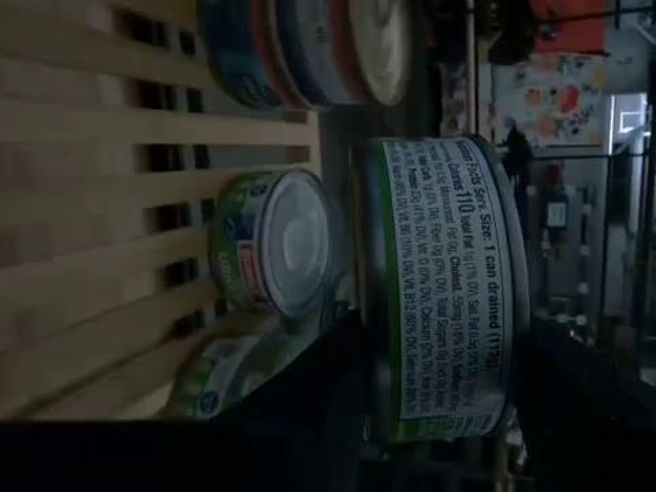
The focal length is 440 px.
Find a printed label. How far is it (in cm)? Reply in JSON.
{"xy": [451, 313], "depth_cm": 8.6}
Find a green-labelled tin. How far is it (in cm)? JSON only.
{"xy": [269, 227], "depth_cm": 22.0}
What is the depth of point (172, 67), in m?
0.207
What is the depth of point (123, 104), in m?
0.183
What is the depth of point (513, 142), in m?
2.817
